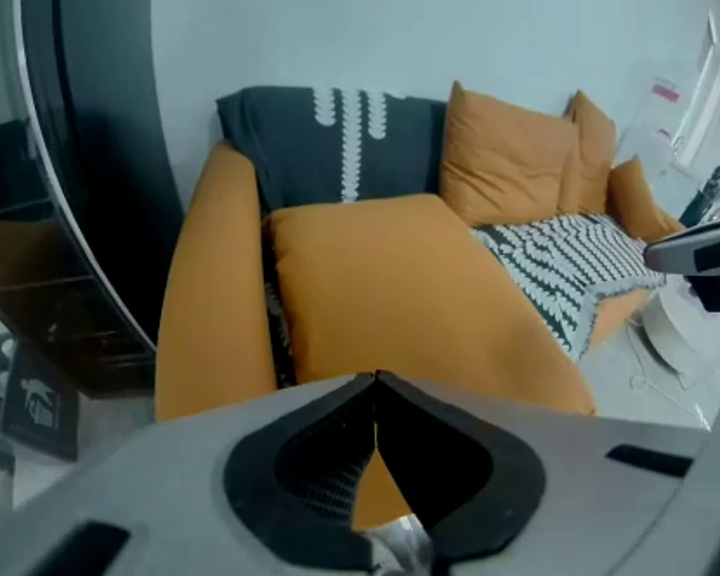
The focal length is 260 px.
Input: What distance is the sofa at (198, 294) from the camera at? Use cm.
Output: 23.2 cm
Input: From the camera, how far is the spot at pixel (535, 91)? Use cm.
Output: 67.2 cm
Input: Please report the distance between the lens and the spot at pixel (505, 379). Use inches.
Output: 11.0 in
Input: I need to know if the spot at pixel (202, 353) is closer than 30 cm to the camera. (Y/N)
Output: Y
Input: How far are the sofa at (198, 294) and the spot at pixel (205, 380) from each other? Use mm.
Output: 86 mm
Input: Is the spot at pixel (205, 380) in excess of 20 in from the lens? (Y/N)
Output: N
